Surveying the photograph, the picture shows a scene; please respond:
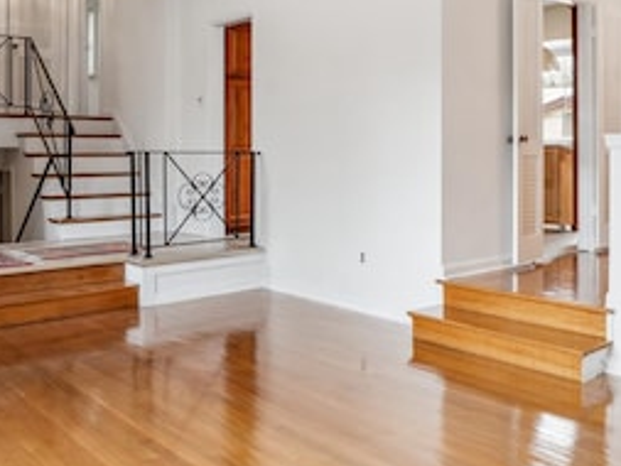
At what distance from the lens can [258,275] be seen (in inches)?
276

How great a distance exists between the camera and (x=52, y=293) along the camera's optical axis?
20.8 ft

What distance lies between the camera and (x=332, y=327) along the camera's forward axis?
18.1 feet

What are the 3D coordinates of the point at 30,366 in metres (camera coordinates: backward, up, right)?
(-4.93, -0.76, -1.59)

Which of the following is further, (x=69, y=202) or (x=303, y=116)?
(x=69, y=202)

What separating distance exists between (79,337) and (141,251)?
1.55m

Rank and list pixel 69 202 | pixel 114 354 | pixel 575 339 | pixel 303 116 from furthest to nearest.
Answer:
pixel 69 202, pixel 303 116, pixel 114 354, pixel 575 339

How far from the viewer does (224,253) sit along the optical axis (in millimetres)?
6888

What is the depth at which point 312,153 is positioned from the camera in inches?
249

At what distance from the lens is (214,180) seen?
25.8ft

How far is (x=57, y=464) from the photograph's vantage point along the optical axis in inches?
134

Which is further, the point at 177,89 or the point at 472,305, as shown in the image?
the point at 177,89

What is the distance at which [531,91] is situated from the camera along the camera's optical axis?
552 centimetres

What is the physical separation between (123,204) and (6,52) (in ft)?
9.79

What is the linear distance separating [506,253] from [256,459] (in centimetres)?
294

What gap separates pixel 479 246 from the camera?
5429 millimetres

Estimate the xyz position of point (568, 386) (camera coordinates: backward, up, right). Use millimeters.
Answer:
(-4008, -849, 1434)

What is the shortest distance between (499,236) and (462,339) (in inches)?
46.7

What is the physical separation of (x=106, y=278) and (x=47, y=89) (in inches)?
168

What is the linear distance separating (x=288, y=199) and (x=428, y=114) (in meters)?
1.89

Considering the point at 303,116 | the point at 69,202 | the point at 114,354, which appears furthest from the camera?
the point at 69,202

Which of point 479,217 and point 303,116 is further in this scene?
point 303,116

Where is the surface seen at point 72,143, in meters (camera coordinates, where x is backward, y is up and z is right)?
(-8.98, 1.06, -2.59)
